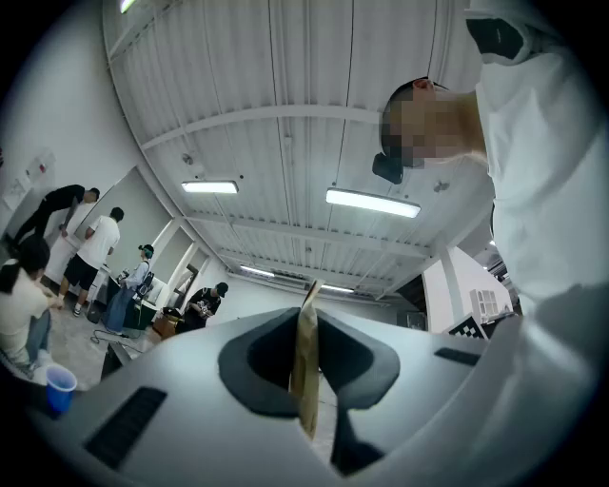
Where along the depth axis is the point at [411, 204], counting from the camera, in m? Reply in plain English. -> The point at [411, 204] has a depth from the camera of 1.439m.
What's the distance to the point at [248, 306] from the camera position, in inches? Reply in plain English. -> The point at [248, 306] sits 179.2in from the camera.
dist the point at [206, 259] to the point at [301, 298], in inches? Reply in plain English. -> Straight-line distance, the point at [206, 259] to the point at [301, 298]: 135.5in.
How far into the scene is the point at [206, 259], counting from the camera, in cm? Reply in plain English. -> The camera sees the point at [206, 259] at a depth of 420.2cm.
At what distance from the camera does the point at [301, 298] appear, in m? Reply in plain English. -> Measured from the camera, the point at [301, 298] is 4.779m away.
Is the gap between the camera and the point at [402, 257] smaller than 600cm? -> Yes.
